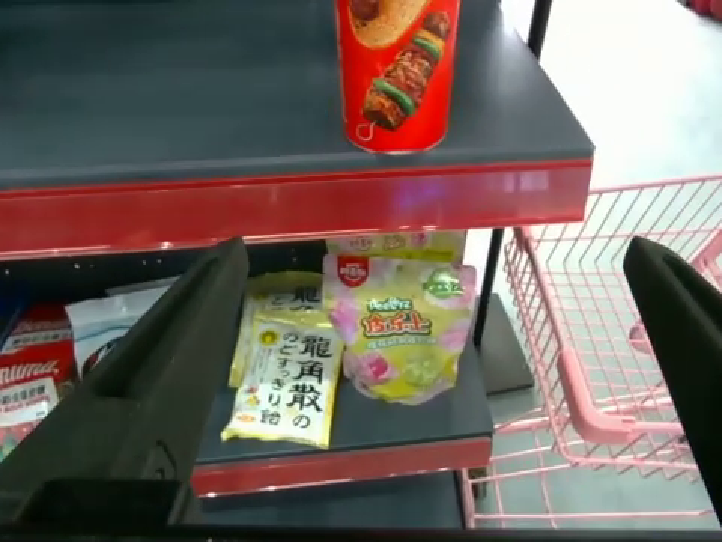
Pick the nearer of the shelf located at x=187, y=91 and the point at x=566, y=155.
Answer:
The point at x=566, y=155.
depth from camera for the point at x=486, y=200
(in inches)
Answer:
Approx. 14.1 inches.
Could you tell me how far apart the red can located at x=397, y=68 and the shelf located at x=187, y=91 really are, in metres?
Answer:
Approx. 0.185 metres.
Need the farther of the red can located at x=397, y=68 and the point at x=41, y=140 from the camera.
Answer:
The point at x=41, y=140.
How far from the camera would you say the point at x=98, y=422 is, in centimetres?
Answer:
Approx. 7.4 centimetres.
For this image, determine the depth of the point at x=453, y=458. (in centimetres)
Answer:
Approx. 59.9 centimetres.
